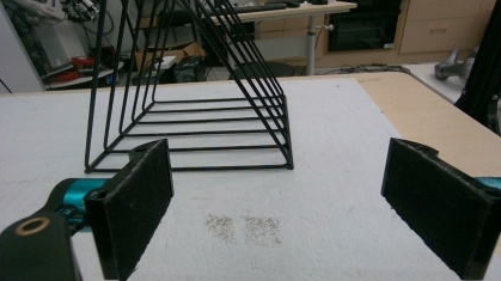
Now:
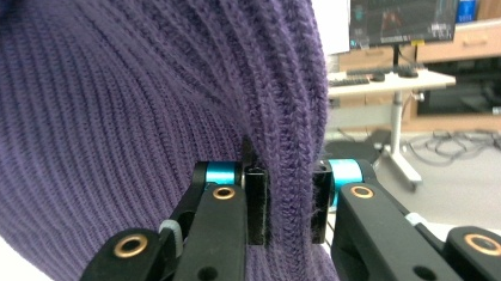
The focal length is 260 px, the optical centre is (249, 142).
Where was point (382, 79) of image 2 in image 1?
[297, 5]
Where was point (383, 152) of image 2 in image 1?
hidden
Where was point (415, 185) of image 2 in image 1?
hidden
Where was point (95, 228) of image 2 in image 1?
out of view
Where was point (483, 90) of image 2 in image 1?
[378, 29]
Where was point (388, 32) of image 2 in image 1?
out of view
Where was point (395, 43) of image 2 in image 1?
out of view
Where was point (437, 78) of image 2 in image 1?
[342, 4]
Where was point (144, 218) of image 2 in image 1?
out of view
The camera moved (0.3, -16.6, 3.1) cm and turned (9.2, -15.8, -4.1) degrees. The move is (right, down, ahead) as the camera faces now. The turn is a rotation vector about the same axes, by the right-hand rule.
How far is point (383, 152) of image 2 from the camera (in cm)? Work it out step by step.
In image 1: hidden, so can't triangulate
Depth by eye ≈ 192.1 cm
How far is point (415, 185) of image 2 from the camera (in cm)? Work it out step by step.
In image 1: hidden, so can't triangulate
Depth by eye ≈ 149.6 cm
